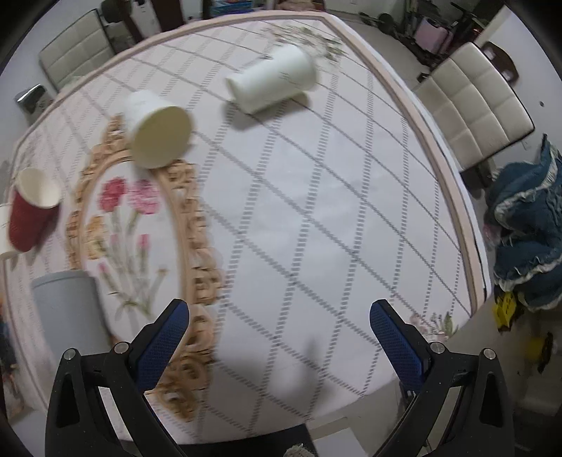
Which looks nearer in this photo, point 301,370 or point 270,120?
point 301,370

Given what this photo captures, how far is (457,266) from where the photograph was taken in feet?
0.728

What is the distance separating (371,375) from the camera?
0.192m

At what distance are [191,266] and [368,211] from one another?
0.622 feet

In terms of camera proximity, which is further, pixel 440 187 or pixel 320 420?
pixel 440 187

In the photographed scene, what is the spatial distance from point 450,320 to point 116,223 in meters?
0.433

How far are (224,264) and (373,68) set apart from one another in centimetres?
38.9

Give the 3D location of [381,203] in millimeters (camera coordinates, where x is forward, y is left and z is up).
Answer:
(221, -114, 39)

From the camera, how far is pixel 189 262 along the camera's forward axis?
19.5 centimetres

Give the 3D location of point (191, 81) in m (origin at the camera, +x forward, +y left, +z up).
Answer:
(0.227, 0.125, 0.223)

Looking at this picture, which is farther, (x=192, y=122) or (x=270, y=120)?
(x=270, y=120)

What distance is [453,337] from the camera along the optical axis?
0.205 metres

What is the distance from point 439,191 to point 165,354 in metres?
0.337

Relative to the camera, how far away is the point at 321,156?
0.223 m

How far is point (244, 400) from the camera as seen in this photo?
178 millimetres

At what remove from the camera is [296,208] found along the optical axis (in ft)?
0.695

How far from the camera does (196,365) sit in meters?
0.180

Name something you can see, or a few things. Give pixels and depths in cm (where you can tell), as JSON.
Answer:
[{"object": "floral medallion", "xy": [130, 224], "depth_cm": 19.4}, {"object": "blue garment", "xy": [526, 238]}, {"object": "grey cup", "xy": [71, 313]}]
